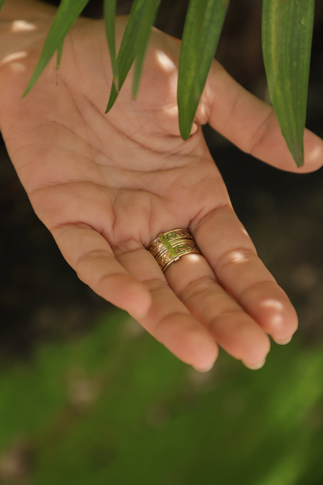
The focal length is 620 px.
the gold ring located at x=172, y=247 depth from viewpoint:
27.7 cm
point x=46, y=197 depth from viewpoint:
27.4 cm
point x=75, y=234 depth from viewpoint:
25.7 cm
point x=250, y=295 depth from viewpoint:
24.4 cm
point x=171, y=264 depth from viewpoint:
27.0 cm
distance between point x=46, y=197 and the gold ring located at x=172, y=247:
6.0 cm
